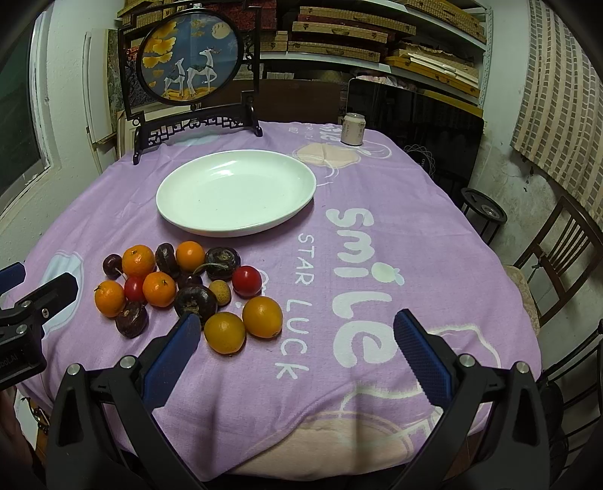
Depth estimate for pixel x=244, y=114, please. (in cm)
Roughly 62.8 centimetres.
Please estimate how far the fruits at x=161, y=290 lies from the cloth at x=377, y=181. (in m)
approx 0.417 metres
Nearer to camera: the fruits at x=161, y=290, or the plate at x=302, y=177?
The fruits is in front.
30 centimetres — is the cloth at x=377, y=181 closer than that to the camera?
no
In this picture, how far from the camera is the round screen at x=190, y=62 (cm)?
About 43.1 centimetres from the camera.
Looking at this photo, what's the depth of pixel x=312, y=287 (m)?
0.247 metres.
